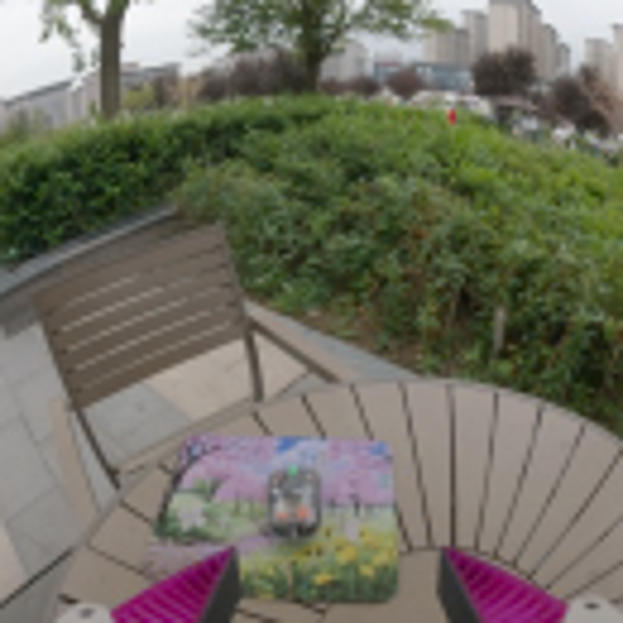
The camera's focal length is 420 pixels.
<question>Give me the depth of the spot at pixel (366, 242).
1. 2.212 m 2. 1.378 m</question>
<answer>1. 2.212 m</answer>
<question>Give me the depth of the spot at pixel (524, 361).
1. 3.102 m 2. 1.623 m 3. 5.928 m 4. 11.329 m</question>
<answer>2. 1.623 m</answer>
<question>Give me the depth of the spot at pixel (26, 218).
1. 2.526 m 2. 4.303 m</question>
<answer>1. 2.526 m</answer>
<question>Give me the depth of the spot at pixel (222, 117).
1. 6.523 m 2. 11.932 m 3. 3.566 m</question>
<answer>3. 3.566 m</answer>
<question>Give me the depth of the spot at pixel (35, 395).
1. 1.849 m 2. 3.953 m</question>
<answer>1. 1.849 m</answer>
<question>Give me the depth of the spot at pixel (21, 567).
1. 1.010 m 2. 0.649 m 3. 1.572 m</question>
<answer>1. 1.010 m</answer>
